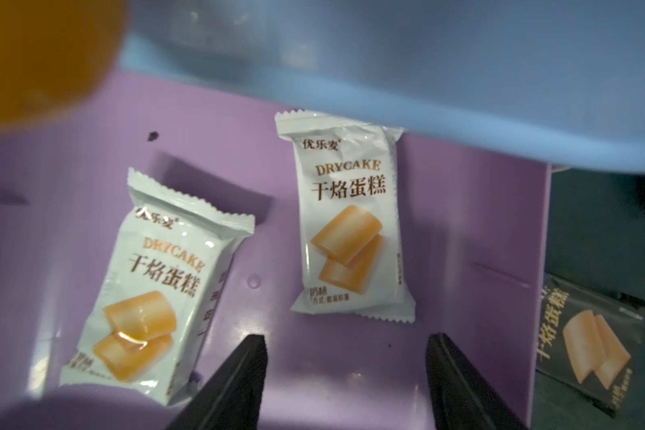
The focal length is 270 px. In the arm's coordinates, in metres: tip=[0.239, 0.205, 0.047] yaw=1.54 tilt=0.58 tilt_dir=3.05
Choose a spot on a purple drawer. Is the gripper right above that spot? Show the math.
Purple drawer: at (49, 235)
Spot straight below the gripper: (341, 323)
Offset right in the image ≈ -0.133 m
Offset up in the image ≈ 0.039 m
Image right, in the arm's axes = (cos(yaw), sin(yaw)) = (cos(1.54), sin(1.54)) = (0.031, 1.000)
Image up, in the arm's axes = (-sin(yaw), cos(yaw)) = (-1.000, 0.031)
Move = offset right × image right + offset up × image up = -0.133 × (0.031, 1.000) + 0.039 × (-1.000, 0.031) = (-0.043, -0.132) m
Goal = tip + move = (0.239, 0.205) + (-0.043, -0.132) = (0.196, 0.073) m
Distance to move = √((-0.043)² + (-0.132)²) = 0.139 m
Lined up (within 0.02 m)? 0.139 ≥ 0.02, so no
